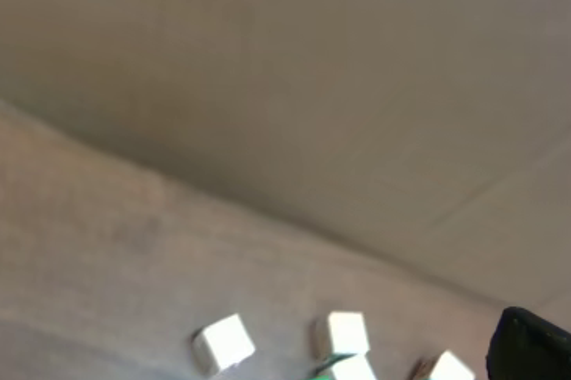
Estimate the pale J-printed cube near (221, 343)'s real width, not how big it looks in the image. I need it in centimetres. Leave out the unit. 3.0
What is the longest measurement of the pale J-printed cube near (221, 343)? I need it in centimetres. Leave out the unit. 4.3
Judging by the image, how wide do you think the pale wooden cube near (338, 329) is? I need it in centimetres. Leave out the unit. 4.1
